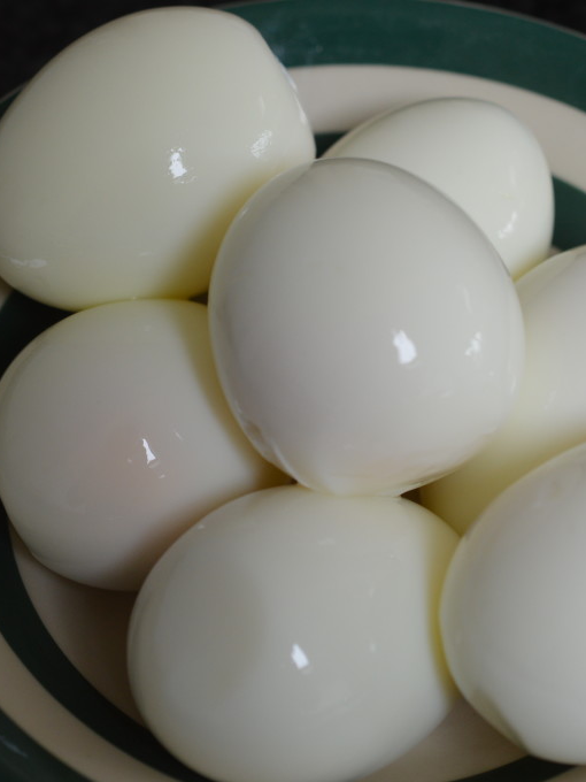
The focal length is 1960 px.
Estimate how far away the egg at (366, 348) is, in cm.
27.1
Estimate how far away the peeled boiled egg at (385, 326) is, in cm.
27.1
